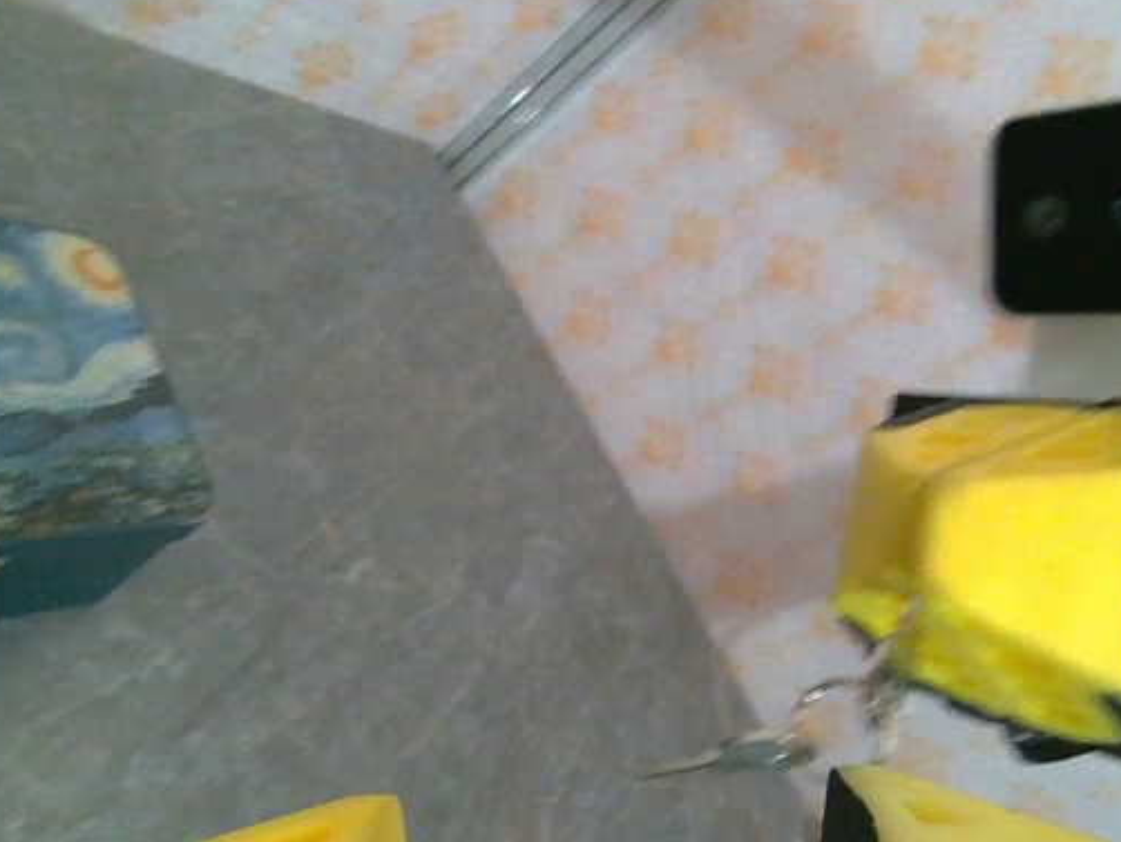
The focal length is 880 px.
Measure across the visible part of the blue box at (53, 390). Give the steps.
True size ≈ 14.2 cm
Edges: (53, 231), (53, 608)
Size in the image = 608 − 231 = 377 px
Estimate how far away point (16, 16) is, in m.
0.48
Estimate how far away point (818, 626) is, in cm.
77.9
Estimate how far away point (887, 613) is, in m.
0.14
